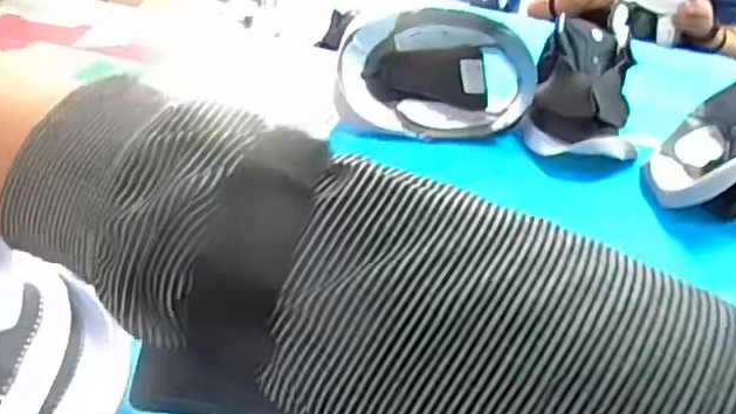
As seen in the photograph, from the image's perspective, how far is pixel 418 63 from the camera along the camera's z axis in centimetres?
88.6

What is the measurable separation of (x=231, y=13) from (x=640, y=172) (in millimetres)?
2217

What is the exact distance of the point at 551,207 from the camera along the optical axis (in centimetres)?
82.4

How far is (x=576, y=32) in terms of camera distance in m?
0.933

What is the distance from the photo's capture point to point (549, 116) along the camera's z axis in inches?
35.90

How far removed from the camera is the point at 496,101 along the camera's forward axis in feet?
3.263

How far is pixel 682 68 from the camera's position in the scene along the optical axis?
3.995 ft

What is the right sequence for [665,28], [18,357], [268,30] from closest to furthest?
[18,357], [665,28], [268,30]

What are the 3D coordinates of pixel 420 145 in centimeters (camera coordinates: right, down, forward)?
(6.8, -8.0, 85.6)

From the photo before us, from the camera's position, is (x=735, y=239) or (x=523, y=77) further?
(x=523, y=77)

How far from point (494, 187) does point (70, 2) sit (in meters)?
0.851

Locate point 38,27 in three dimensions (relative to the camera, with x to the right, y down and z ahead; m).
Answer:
(-0.542, -0.295, 1.053)

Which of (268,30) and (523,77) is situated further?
(268,30)

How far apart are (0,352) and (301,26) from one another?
8.543 feet

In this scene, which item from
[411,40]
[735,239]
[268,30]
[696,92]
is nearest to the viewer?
[735,239]

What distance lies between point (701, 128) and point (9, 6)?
43.86 inches

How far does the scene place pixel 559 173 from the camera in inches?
34.09

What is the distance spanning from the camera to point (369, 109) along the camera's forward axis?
842mm

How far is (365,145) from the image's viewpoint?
830 mm

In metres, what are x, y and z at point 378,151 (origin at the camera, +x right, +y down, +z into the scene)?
(0.013, -0.071, 0.835)

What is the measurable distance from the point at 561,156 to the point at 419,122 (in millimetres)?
194

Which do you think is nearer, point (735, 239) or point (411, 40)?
point (735, 239)

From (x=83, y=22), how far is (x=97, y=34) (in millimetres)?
31
